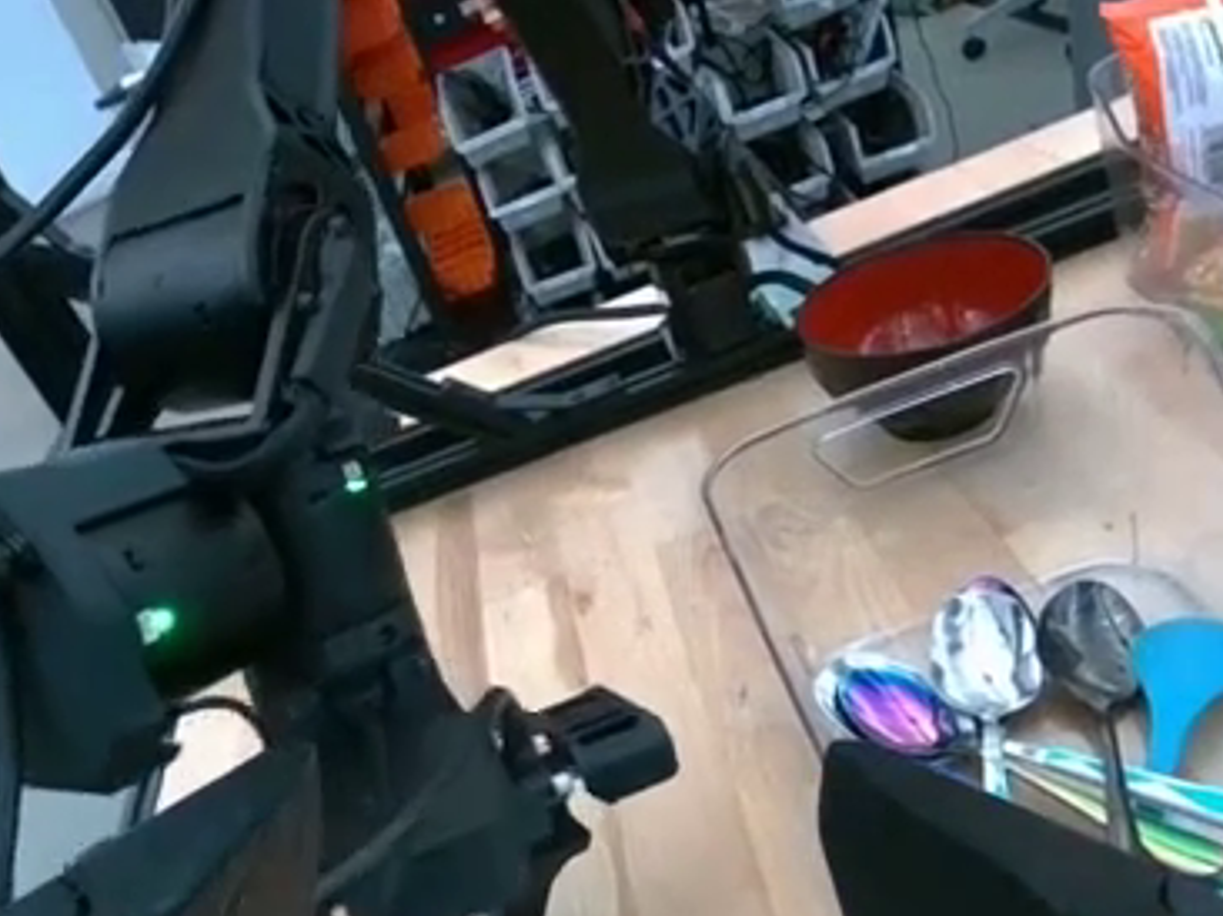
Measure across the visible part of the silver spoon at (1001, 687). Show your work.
True size ≈ 3.4 cm
Endpoints: (943, 699), (1042, 679)
Size in pixels = √((1042 - 943)² + (699 - 679)²) = 101 px
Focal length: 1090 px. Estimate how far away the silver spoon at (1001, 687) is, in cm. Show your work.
Distance from the camera = focal length · true size / size in pixels = 1090 · 3.4 / 101 = 36.7 cm
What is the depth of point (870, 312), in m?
0.548
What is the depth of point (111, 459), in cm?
25.7
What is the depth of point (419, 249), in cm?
264.1
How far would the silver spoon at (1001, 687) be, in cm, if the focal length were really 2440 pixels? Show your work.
Distance from the camera = focal length · true size / size in pixels = 2440 · 3.4 / 101 = 82.1 cm
